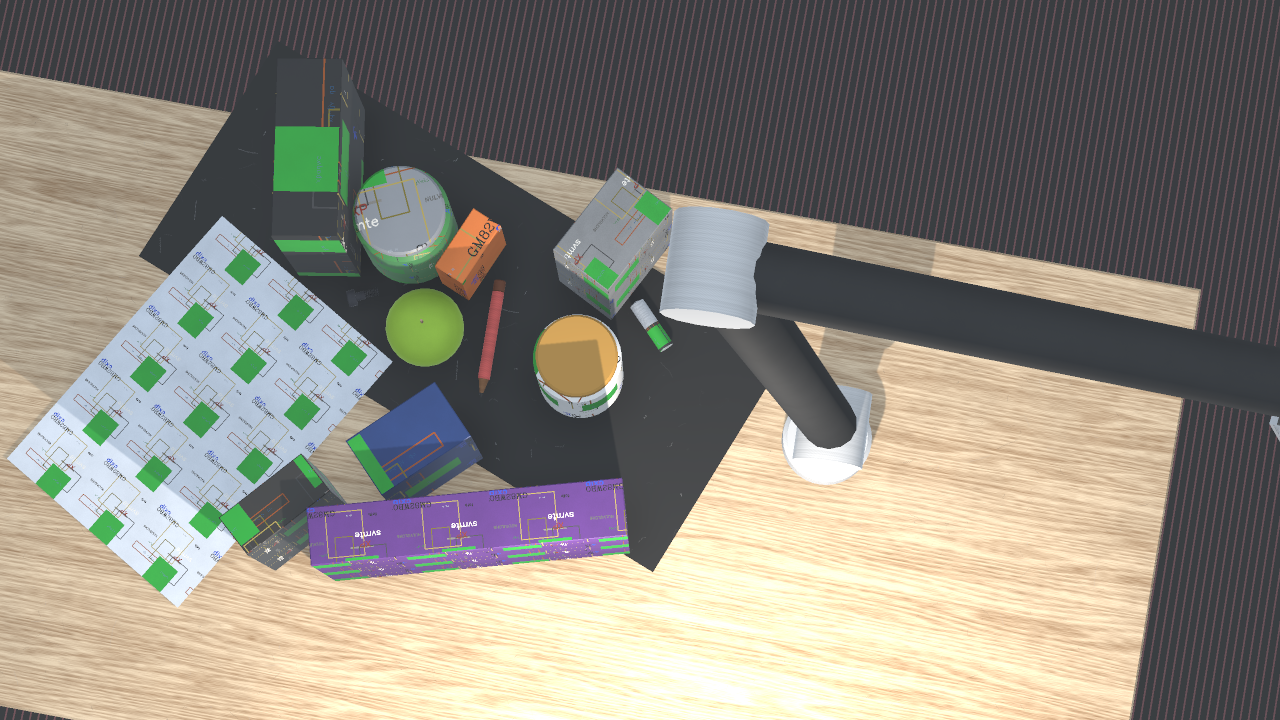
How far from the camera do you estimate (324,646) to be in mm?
2701

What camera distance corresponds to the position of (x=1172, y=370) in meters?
1.97

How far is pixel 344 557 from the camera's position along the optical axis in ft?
8.25

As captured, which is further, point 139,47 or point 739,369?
point 139,47

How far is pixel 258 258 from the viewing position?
9.020 ft

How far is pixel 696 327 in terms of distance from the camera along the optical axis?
2.74 metres

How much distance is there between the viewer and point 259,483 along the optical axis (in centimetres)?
272.0

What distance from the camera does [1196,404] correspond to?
3.52m

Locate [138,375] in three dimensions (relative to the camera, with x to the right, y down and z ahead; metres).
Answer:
(-0.461, 0.014, 2.735)

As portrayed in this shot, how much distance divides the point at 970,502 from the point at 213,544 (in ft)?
2.27

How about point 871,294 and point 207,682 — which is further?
point 207,682

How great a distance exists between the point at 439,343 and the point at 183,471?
0.879ft

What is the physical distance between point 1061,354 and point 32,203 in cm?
117.5

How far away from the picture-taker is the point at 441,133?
3.58 m

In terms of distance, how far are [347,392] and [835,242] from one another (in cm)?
47.1

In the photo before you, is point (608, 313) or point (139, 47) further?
point (139, 47)

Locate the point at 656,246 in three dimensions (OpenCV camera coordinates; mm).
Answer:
(15, -102, 2666)
